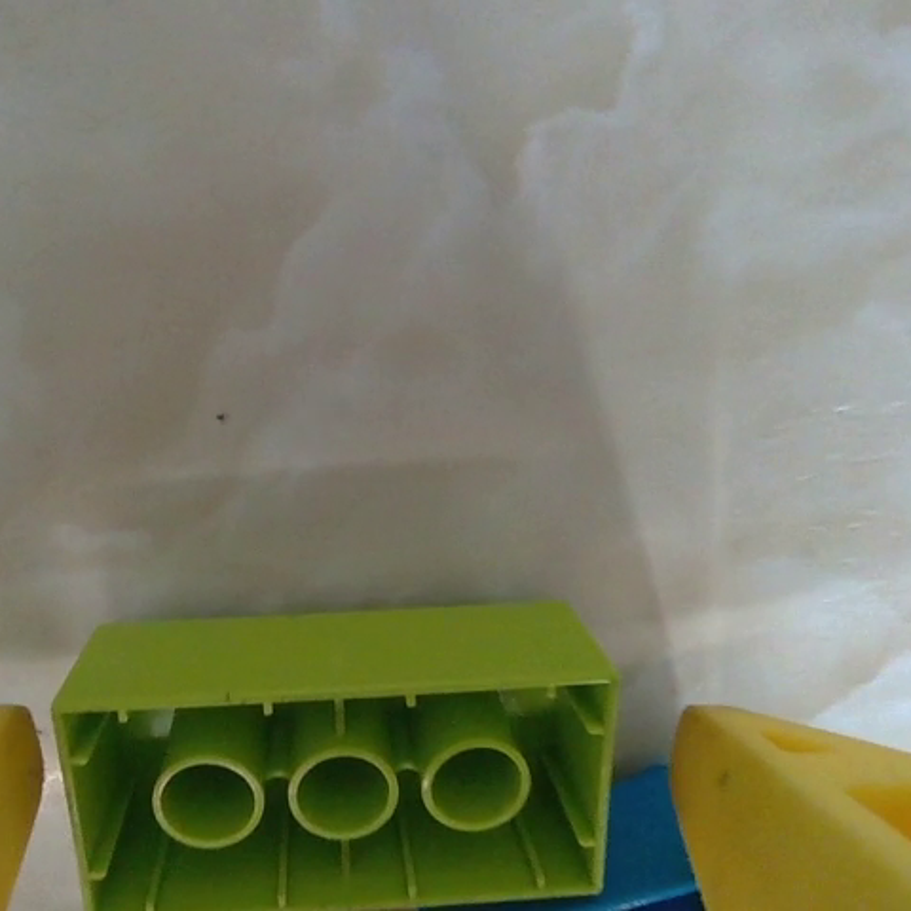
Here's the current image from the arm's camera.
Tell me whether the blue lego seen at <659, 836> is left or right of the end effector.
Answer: From what I can see, right.
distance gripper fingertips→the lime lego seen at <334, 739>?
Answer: It's 0.007 meters.
